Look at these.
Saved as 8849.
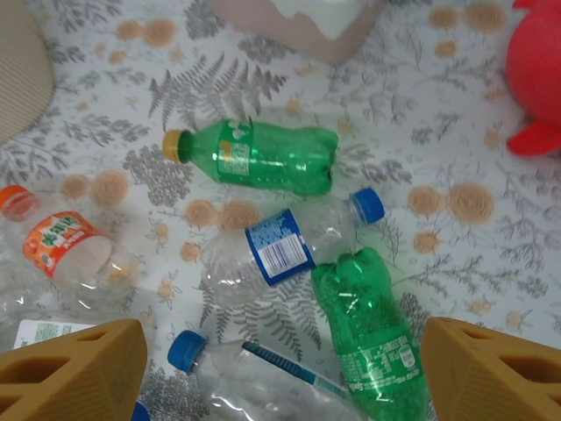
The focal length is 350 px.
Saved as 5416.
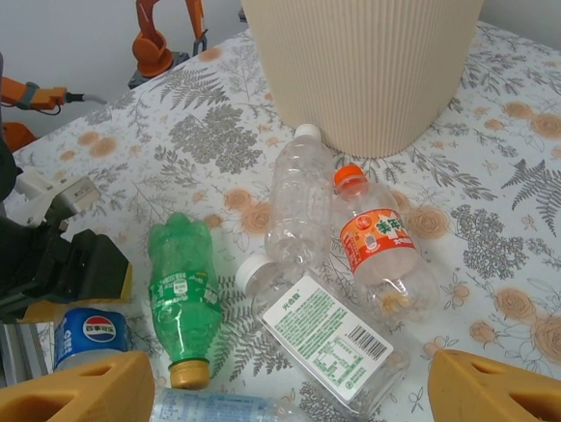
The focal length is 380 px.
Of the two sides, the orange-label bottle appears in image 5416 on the right.
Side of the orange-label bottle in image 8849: left.
